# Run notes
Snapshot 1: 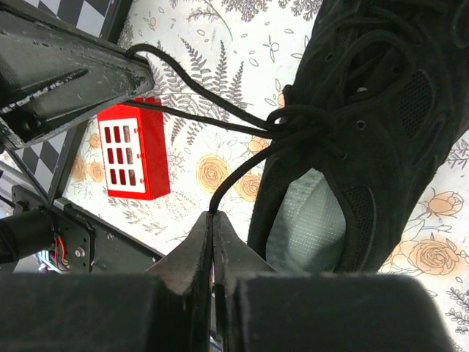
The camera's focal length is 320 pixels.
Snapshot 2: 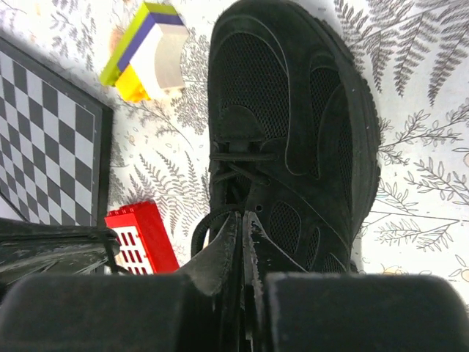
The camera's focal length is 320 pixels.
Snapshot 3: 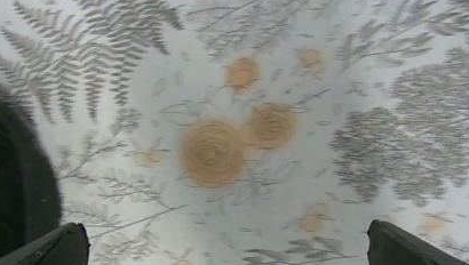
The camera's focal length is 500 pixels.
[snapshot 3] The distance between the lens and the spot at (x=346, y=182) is 317 millimetres.
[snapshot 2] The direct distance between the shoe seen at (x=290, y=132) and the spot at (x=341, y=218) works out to 60 millimetres.
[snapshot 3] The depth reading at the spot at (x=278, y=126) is 323 millimetres.
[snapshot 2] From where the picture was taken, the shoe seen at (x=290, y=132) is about 170 millimetres away.
